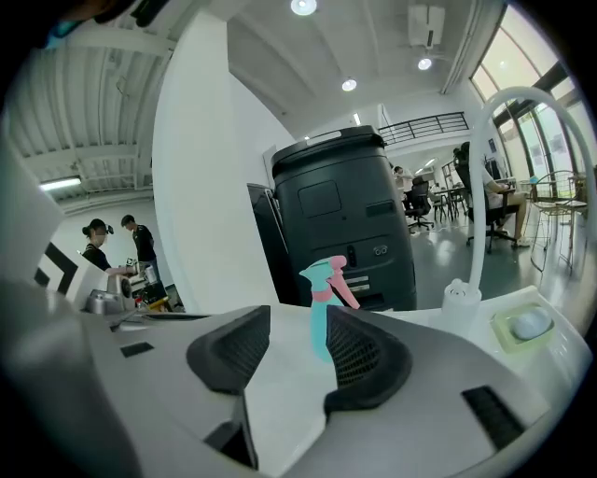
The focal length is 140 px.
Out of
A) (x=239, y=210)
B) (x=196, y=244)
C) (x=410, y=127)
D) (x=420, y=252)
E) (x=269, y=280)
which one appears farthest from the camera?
(x=410, y=127)

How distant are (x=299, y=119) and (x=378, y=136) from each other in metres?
5.673

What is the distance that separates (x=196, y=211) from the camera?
0.277 meters

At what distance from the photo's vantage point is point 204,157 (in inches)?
11.84

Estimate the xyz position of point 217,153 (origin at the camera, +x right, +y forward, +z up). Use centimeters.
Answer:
(-22.5, 33.6, 23.8)

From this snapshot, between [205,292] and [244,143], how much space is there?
6.323 feet

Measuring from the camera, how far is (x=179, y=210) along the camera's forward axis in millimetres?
246

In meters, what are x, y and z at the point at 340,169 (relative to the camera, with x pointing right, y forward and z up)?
(0.168, 0.498, 0.260)

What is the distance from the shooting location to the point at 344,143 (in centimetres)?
45.7

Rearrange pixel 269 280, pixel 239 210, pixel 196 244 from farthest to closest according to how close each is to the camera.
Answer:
pixel 269 280 > pixel 239 210 > pixel 196 244

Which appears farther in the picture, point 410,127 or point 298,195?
point 410,127

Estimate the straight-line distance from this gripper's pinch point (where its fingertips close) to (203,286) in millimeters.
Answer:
262

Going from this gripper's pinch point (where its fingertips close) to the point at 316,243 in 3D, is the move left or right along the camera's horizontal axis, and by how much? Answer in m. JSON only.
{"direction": "right", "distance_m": 0.086}

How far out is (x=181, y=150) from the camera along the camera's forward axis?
24.7cm

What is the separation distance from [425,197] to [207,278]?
3.551m

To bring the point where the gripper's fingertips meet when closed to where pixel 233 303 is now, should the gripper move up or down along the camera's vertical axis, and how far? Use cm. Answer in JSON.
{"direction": "down", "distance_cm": 11.6}

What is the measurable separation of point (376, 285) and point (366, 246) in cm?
16.8

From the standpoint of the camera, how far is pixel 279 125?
2.441m

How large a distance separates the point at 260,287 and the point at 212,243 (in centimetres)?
19.3

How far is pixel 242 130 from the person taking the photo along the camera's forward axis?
1551 mm

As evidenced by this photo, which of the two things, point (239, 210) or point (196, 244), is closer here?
point (196, 244)

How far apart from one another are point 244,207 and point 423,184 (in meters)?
3.549

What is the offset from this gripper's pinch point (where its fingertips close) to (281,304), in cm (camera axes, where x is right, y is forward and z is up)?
(-4.0, 28.5, -14.7)

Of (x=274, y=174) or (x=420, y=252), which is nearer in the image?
(x=274, y=174)

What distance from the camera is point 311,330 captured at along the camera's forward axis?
217 mm

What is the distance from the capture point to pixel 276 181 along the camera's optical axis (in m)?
0.621

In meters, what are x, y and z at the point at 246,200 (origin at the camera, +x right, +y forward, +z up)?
(-0.155, 0.413, 0.114)
